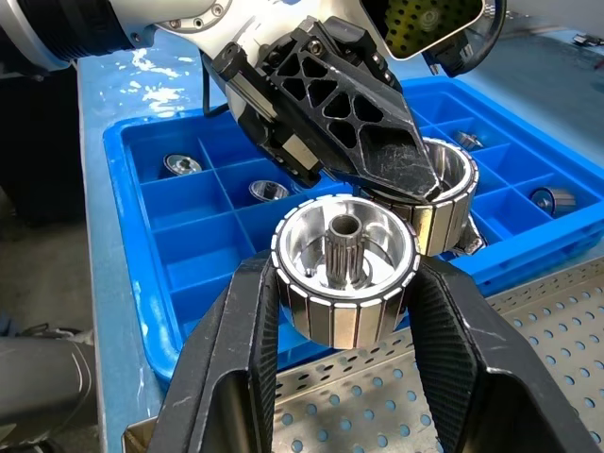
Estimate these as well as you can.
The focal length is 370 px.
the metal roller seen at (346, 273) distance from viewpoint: 9 cm.
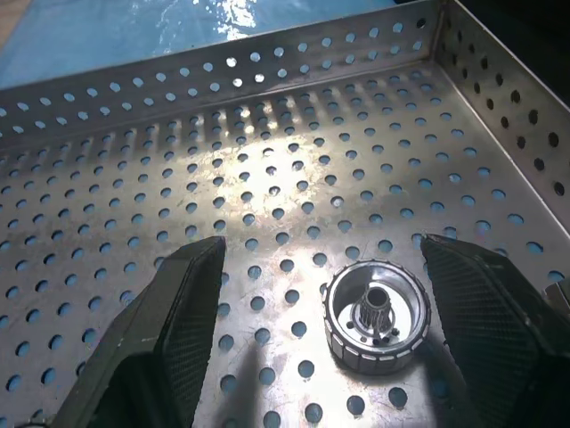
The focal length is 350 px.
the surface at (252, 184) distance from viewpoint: 20 cm.
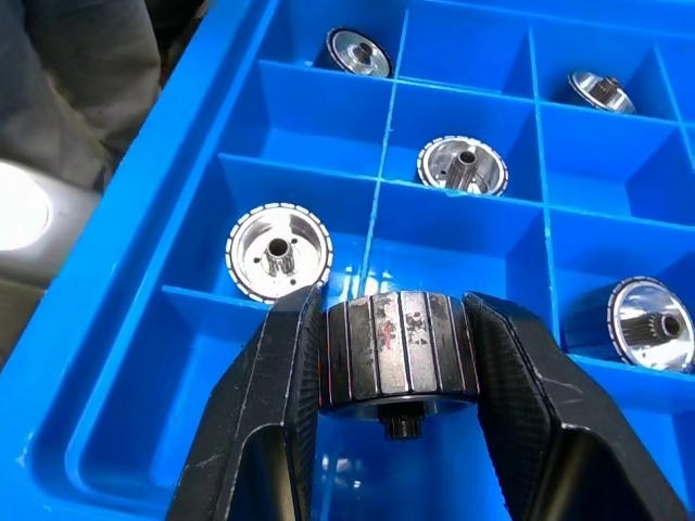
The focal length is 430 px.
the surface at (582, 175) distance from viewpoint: 18 cm.
